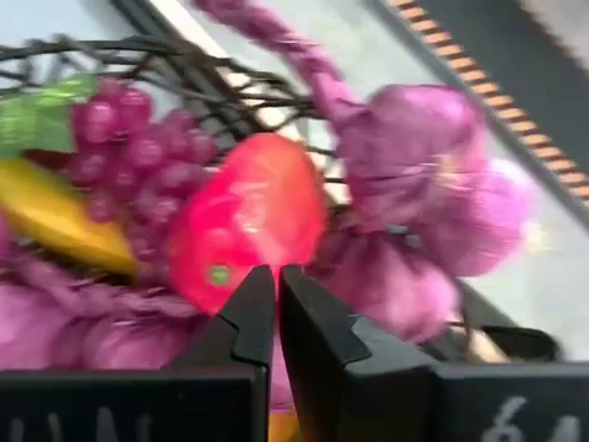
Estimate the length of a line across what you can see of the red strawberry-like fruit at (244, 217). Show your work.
Actual size ≈ 6.6 cm
Edge pixels: (168, 259), (318, 178)
Size in pixels = √((318 − 168)² + (259 − 178)²) = 170 px
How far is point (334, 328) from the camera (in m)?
0.070
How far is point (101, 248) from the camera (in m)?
0.177
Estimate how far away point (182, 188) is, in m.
0.182
